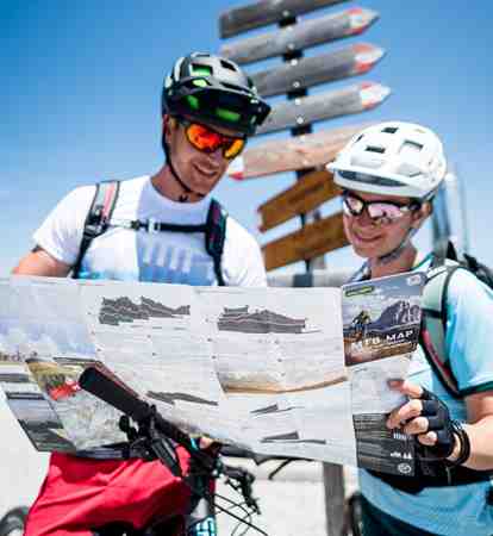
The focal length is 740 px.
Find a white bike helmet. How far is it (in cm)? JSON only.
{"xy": [392, 161], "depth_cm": 161.3}
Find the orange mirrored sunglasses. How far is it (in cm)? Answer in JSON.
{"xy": [212, 139], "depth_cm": 187.2}
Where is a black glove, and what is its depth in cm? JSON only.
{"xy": [438, 428], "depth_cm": 122.5}
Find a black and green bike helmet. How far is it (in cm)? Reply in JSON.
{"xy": [213, 93], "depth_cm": 185.0}
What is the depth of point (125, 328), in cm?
124.9
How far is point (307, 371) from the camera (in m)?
1.190
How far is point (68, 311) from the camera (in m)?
1.263
